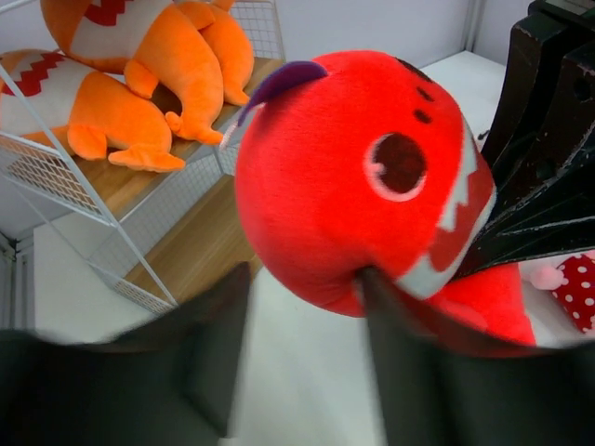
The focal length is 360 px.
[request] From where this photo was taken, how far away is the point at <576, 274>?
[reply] 41.7 cm.
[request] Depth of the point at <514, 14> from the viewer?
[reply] 85.6 cm.
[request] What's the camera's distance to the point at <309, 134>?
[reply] 12.7 cm.
